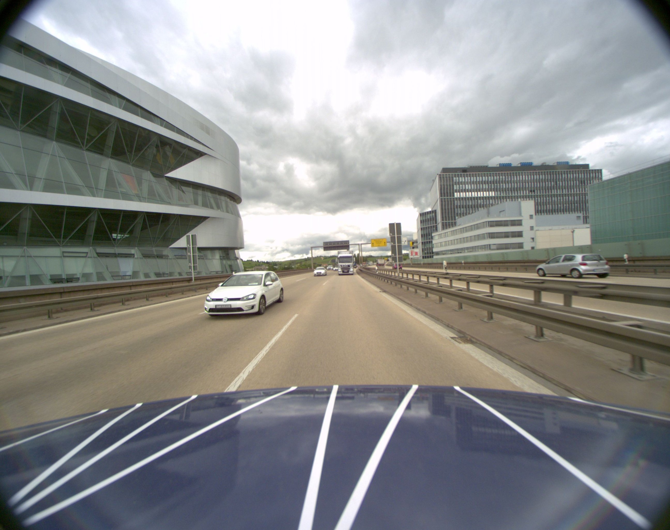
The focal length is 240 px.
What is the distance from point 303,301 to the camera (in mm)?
11496

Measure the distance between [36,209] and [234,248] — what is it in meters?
35.5

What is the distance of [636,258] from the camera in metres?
14.9

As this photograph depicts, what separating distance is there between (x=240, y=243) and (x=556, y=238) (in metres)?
97.0

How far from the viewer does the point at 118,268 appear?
36.7 meters

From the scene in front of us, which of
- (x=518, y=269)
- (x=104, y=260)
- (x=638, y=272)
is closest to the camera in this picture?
(x=638, y=272)

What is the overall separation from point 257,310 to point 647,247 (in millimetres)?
22676

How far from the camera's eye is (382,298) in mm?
11121

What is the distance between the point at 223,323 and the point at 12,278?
3945cm

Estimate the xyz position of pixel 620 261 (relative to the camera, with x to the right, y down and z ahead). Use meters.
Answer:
(14.61, -0.30, 12.10)

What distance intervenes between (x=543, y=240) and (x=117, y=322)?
99.9 metres

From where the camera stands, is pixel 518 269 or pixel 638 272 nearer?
pixel 638 272

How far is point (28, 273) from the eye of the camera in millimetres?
28419

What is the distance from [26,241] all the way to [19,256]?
6.01 feet

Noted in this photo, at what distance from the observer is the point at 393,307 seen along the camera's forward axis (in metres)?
8.83

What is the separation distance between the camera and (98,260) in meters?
34.7

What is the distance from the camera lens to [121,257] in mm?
37486

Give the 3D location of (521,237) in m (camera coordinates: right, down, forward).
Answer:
(58.94, -9.64, 74.78)

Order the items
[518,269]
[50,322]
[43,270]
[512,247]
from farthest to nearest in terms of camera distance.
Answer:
[512,247] → [43,270] → [518,269] → [50,322]

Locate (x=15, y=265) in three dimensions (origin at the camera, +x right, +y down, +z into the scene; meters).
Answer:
(-37.68, -0.21, 27.64)

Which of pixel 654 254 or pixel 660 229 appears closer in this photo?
pixel 654 254

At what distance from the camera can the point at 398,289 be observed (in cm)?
1319

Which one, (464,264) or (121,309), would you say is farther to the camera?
(464,264)
